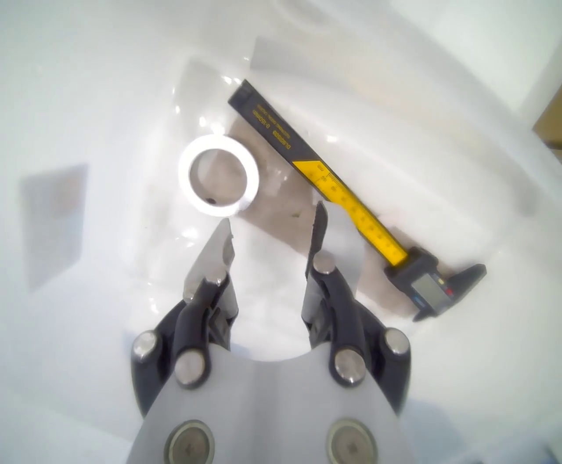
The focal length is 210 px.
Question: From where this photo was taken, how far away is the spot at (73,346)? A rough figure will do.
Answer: 0.22 m

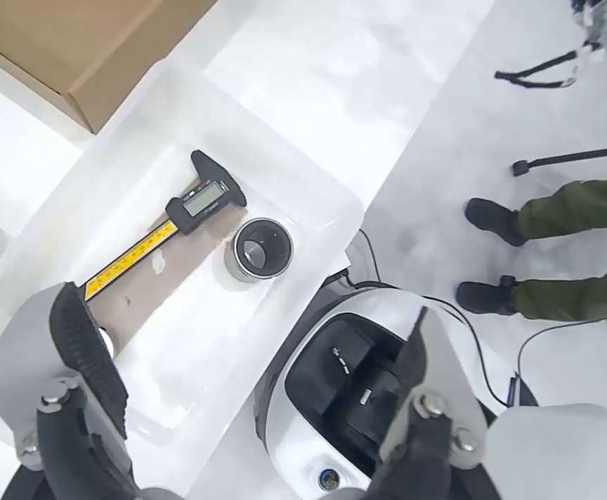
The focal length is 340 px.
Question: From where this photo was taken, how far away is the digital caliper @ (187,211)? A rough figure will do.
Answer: 0.32 m

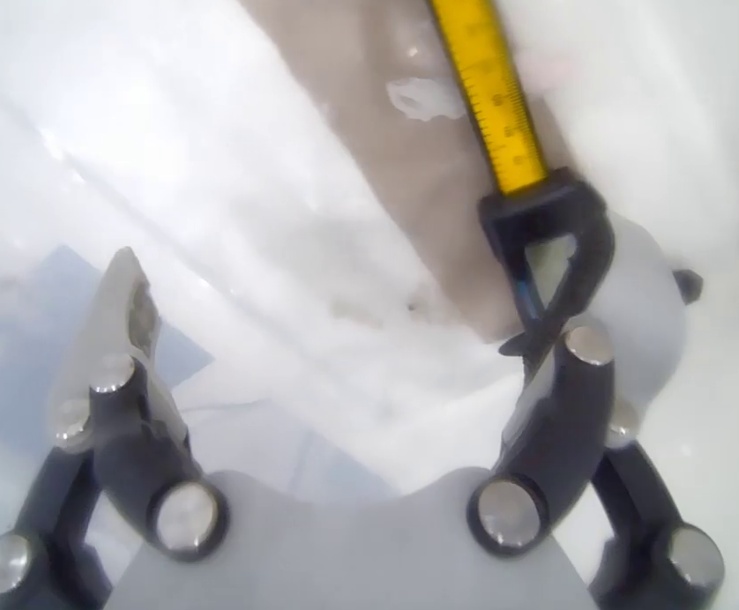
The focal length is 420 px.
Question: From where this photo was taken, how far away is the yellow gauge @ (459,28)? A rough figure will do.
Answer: 0.10 m

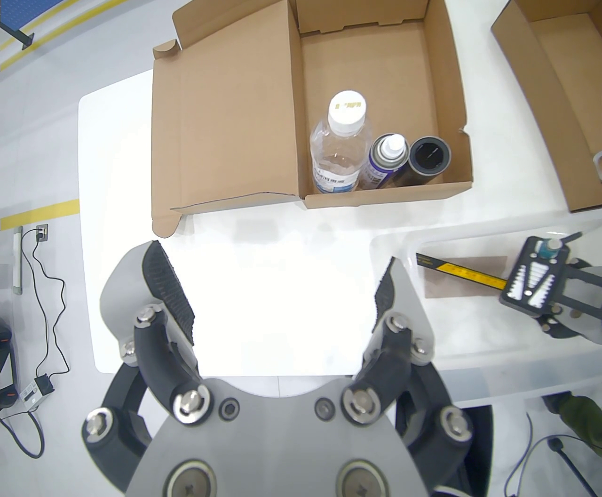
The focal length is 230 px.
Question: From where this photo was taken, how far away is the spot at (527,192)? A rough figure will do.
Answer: 0.31 m

